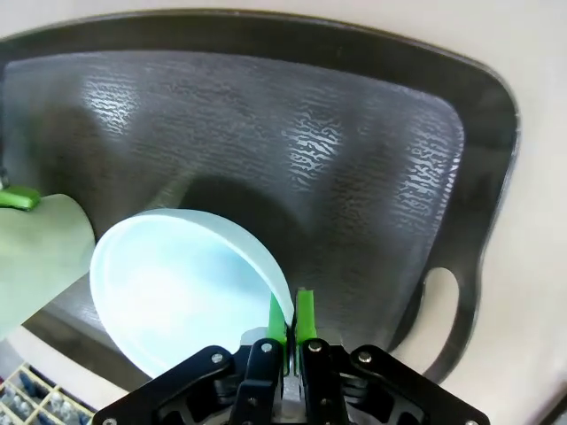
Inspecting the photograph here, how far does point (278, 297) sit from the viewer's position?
0.131 m

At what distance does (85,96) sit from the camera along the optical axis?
18.2cm

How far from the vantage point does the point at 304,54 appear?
13.6 cm

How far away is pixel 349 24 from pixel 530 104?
94mm

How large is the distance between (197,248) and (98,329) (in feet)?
0.613

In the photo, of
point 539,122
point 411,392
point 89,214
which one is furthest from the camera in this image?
point 89,214

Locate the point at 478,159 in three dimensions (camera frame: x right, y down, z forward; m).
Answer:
(0.095, -0.029, 0.129)

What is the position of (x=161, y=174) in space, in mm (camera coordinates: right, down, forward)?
(-69, -29, 186)

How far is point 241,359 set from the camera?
0.105 meters

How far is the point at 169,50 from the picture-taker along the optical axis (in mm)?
152

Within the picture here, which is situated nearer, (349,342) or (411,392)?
(411,392)

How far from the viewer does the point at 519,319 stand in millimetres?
149

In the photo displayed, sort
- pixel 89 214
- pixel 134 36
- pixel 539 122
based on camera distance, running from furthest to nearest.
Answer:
pixel 89 214 → pixel 134 36 → pixel 539 122

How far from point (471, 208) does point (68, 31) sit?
10.87 inches

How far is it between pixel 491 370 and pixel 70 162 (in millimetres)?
337

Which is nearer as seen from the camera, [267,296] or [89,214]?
[267,296]

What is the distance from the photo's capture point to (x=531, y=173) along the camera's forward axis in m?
0.122

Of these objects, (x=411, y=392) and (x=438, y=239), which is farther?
(x=438, y=239)

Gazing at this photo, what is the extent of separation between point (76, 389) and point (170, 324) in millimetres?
315

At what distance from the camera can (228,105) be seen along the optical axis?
6.21 inches

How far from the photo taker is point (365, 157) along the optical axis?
0.483ft

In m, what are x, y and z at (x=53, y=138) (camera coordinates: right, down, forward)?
(-0.175, -0.066, 0.205)

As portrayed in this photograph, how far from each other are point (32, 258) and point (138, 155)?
9.5 centimetres
